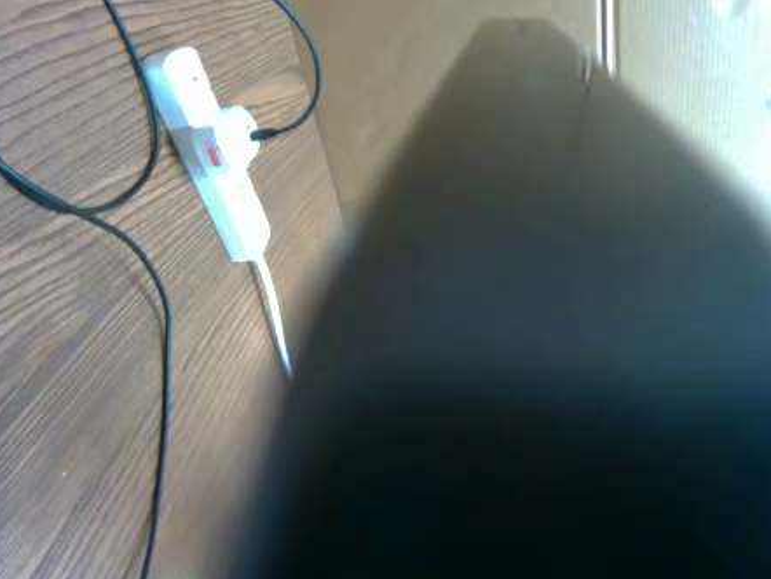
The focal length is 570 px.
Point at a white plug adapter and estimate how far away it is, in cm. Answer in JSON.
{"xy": [210, 129], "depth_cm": 48.5}
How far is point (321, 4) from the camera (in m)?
0.777
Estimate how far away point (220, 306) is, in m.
0.552
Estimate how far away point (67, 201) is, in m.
0.380
